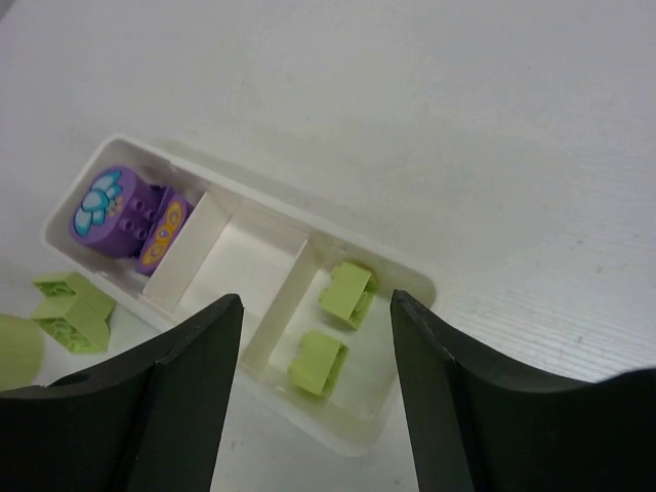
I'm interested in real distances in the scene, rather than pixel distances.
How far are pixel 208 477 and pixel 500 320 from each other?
0.189 metres

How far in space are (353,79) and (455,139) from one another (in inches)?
4.12

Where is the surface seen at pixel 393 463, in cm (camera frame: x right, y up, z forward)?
(3.6, -12.2, 22.9)

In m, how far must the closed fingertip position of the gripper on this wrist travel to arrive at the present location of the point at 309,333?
0.085

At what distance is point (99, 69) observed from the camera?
1.430 feet

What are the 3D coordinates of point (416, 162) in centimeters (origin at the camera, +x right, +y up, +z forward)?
(6.3, 6.2, 29.2)

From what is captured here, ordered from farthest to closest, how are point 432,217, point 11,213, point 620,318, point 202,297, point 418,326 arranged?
point 11,213, point 202,297, point 432,217, point 620,318, point 418,326

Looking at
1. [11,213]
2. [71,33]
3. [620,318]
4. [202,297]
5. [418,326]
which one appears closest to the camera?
[418,326]

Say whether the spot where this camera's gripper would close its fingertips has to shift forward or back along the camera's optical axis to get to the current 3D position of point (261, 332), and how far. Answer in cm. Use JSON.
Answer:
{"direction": "forward", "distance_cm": 9.1}

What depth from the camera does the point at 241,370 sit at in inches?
8.23

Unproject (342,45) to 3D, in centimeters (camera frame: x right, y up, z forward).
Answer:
(1.1, 17.7, 35.2)

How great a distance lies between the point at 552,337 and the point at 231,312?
0.190 m

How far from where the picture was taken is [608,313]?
0.227m

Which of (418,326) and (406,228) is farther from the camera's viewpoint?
(406,228)

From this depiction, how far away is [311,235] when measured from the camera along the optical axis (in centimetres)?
23.9

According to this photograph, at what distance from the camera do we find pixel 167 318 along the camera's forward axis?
0.785 ft

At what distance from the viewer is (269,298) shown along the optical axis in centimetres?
28.1

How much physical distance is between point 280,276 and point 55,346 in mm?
197

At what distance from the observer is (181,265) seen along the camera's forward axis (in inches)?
11.22

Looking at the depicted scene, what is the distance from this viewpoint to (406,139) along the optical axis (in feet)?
0.988

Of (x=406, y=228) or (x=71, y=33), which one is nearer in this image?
(x=406, y=228)

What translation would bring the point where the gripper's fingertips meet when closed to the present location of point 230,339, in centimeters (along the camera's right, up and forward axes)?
(-2.7, -1.0, -1.7)

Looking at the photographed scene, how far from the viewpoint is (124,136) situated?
296 millimetres

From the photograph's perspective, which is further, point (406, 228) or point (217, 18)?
point (217, 18)

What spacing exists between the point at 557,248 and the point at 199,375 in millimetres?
227

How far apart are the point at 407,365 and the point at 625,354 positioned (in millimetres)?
172

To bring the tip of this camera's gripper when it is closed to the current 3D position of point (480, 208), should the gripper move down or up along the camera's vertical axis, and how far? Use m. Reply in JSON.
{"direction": "up", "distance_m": 0.046}
